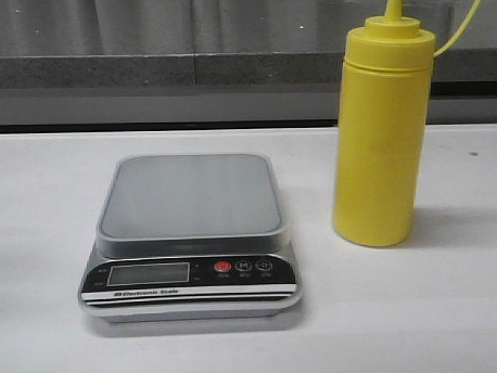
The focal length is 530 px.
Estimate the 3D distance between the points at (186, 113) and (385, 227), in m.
0.34
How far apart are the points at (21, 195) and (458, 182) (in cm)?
42.4
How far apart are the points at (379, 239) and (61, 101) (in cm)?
42.9
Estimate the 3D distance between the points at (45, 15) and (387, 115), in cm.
110.6
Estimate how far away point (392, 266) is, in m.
0.40
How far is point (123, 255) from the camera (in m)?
0.38
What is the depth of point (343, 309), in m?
0.36
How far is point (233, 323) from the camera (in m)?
0.35
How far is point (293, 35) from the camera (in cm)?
127.8
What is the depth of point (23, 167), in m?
0.57
